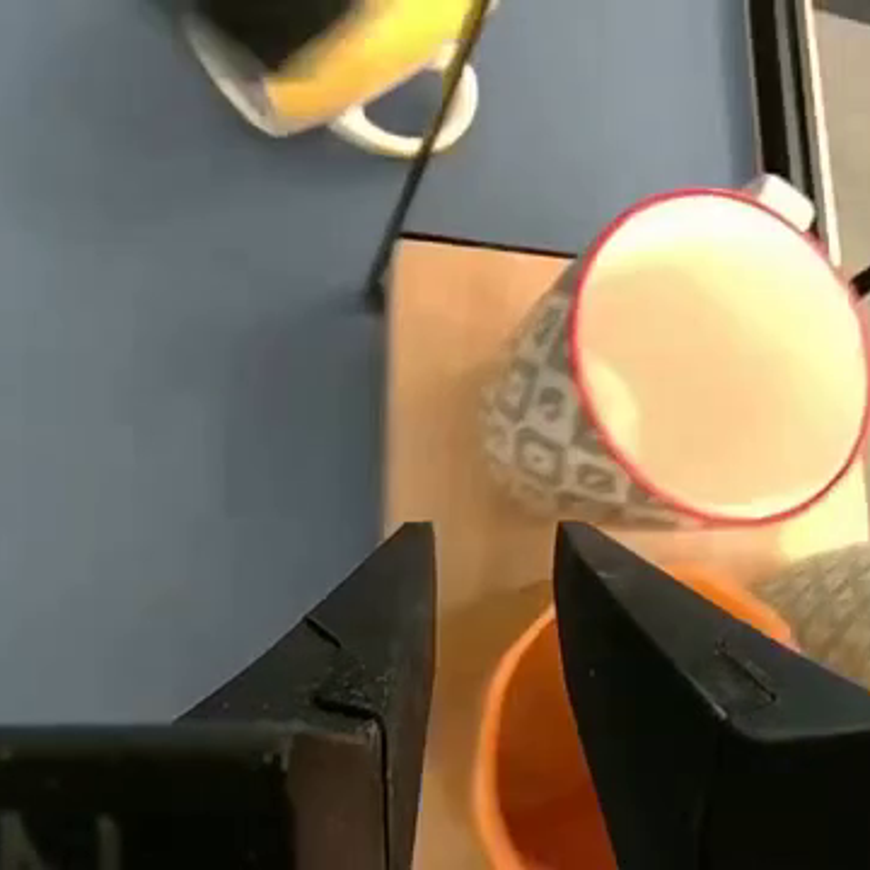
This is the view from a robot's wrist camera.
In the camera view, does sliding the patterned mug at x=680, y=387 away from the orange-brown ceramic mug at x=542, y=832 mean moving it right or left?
Right
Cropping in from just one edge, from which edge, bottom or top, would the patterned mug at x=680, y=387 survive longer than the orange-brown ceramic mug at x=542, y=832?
Bottom
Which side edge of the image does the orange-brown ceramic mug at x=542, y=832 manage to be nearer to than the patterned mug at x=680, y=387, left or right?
Left
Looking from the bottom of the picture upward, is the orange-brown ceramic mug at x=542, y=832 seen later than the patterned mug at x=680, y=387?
No
